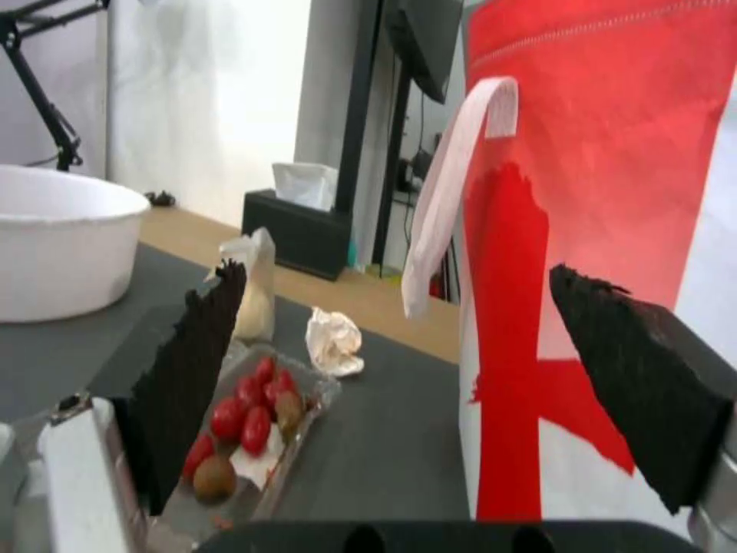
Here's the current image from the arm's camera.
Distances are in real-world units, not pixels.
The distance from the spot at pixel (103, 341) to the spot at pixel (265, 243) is 0.187 m.
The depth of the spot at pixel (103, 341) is 0.394 m.
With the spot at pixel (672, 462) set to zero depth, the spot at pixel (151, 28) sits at 0.860 m.
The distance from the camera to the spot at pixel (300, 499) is 0.292 m.
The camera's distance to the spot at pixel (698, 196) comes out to 0.134 m.
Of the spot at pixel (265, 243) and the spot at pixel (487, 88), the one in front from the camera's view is the spot at pixel (487, 88).
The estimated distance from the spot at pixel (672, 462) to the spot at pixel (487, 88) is 0.156 m.
